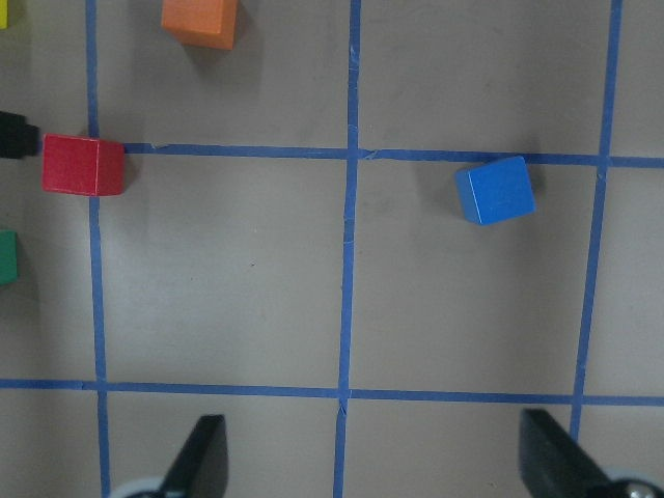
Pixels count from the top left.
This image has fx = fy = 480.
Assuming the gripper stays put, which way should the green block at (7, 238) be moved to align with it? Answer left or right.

right

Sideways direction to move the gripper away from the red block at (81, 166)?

right

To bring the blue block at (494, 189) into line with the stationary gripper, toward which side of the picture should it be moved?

left

